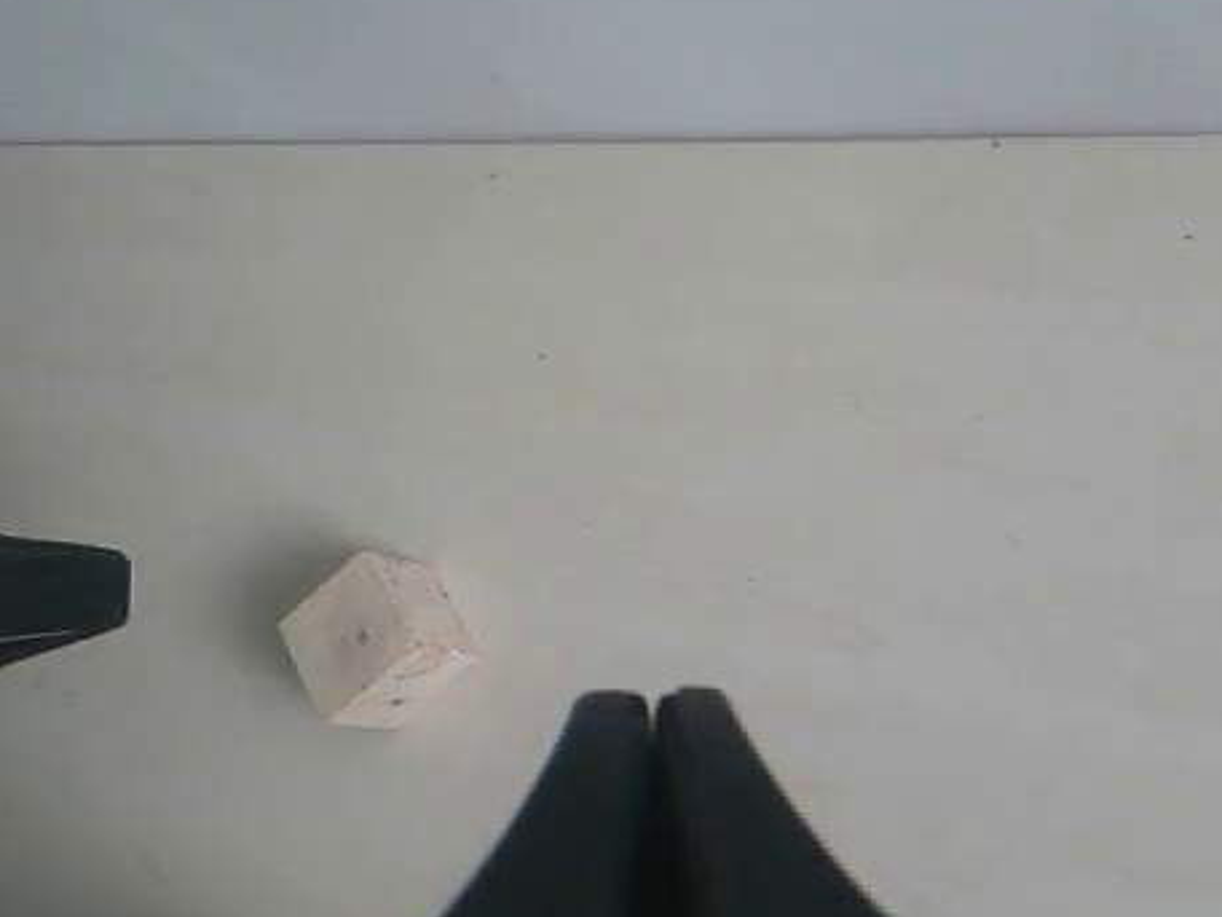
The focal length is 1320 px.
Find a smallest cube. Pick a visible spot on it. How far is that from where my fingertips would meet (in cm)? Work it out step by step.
Where the fingertips would meet: pixel (653, 793), depth ≈ 12.0 cm
Smallest cube: pixel (376, 642), depth ≈ 44.1 cm
Ahead = object depth - fingertip depth = 44.1 - 12.0 = 32.1 cm
Right of the fingertips ≈ -8.8 cm
Down from the fingertips ≈ 4.0 cm
Straight-line distance = √(ahead² + right² + down²) = √(32.1² + (-8.8)² + 4.0²) = 33.5 cm
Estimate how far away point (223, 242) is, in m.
0.542
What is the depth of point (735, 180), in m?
0.442
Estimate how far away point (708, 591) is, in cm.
40.7
